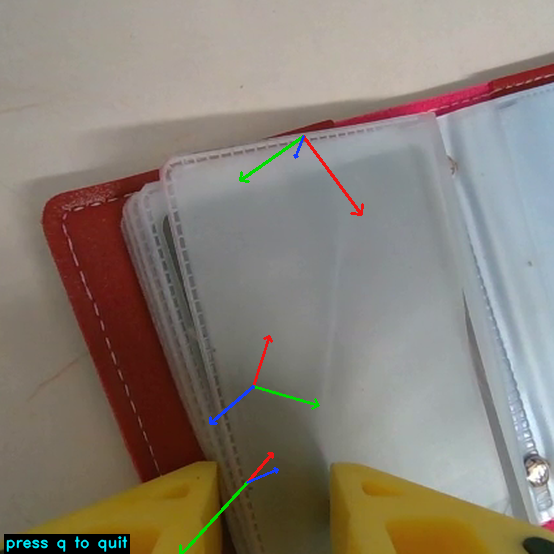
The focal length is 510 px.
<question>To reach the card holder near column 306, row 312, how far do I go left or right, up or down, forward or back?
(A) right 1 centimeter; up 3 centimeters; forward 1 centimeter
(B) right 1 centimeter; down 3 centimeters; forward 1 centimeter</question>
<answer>A</answer>
